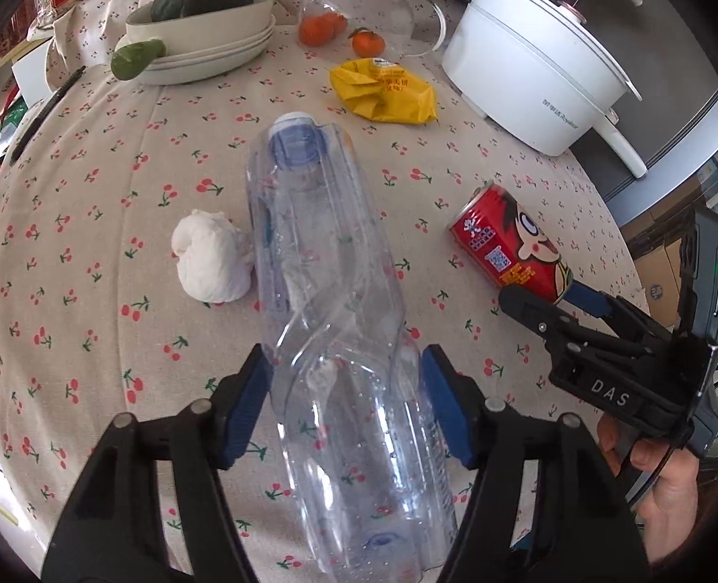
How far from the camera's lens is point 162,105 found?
160 mm

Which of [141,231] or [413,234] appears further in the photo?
[413,234]

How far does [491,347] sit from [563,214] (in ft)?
0.696

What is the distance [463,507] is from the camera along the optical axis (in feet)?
0.429

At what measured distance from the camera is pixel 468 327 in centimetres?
17.3

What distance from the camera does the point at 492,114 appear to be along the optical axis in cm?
25.3

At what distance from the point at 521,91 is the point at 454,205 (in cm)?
17.5

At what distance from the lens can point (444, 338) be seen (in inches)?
6.51

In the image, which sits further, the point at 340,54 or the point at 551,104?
the point at 340,54

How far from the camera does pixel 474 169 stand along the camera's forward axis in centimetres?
22.9

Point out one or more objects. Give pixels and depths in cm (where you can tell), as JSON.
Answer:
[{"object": "crushed clear plastic bottle", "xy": [325, 284]}, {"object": "crumpled white tissue", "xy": [210, 256], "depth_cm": 11.0}, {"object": "cherry-print tablecloth", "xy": [81, 265]}, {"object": "black pen", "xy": [44, 112]}, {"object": "yellow wrapper", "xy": [385, 90]}, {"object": "can", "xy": [510, 237], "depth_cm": 14.9}]

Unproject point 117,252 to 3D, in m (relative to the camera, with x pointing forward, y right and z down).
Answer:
(0.120, -0.140, -0.021)

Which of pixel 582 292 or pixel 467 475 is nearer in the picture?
pixel 467 475

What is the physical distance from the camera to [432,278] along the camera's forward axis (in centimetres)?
17.6

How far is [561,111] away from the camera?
201mm

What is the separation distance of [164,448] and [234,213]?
0.432ft

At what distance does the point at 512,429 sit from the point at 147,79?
0.328m

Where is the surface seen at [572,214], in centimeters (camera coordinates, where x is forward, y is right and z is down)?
(26.8, 26.5, -9.1)
